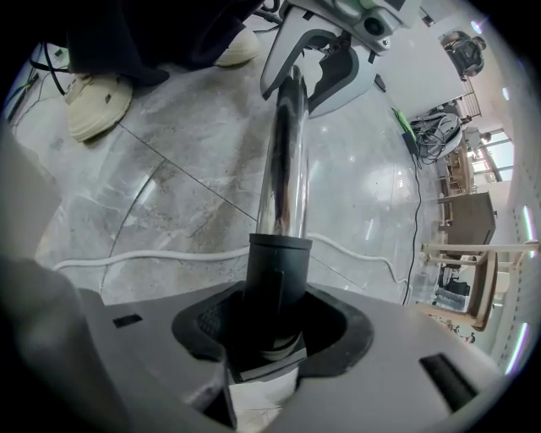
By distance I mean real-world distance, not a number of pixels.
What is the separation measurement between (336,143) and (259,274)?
0.272m

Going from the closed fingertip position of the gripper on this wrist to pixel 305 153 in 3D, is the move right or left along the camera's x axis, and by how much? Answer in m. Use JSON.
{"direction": "right", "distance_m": 0.033}

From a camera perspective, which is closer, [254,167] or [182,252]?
[182,252]

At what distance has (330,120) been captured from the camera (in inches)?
9.02

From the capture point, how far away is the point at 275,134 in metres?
0.096

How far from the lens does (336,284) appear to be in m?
0.186

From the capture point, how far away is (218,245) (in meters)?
0.134

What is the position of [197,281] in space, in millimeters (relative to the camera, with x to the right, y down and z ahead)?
(-84, 72, 121)

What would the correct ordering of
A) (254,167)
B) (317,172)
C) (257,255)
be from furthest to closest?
(317,172)
(254,167)
(257,255)

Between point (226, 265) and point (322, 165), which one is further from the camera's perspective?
point (322, 165)

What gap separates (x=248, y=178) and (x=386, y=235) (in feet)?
1.151

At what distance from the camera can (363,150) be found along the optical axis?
0.263 metres

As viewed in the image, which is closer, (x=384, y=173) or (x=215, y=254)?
(x=215, y=254)

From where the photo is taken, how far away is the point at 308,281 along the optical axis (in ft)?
0.552

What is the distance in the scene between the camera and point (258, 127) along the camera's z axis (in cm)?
16.6

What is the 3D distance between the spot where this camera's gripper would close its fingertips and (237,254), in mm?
49

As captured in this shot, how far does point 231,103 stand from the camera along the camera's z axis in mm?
156

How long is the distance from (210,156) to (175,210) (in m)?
0.077

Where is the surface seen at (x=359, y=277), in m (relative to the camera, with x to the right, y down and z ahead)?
(0.171, 0.120, 0.209)

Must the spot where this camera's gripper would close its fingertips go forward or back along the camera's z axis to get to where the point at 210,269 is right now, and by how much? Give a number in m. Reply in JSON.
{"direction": "forward", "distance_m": 0.021}

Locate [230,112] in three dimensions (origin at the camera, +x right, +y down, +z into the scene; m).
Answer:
(-0.063, -0.156, 0.154)

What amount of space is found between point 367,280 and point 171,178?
14.89 inches

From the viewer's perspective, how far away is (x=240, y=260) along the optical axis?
13.9cm

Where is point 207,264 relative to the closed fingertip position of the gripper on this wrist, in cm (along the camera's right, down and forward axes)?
(-6.5, 0.0, 2.1)

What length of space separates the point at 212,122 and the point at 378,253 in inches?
15.82

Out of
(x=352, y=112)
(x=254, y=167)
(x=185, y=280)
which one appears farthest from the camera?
(x=352, y=112)

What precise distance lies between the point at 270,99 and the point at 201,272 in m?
0.287
